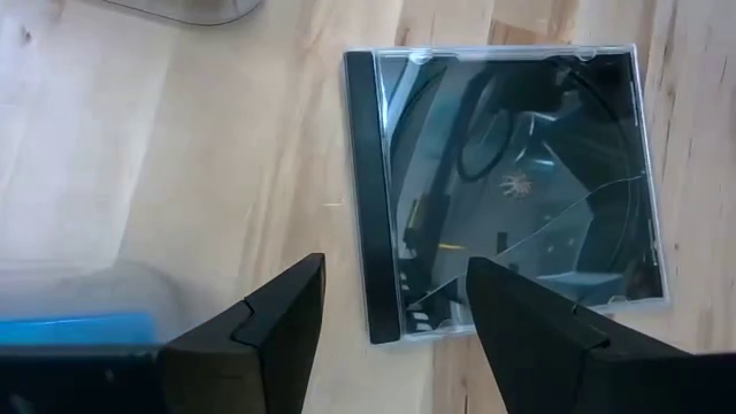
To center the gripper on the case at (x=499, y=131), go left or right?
right

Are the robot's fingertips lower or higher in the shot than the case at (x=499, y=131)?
lower

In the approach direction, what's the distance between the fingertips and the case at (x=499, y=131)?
0.078 metres

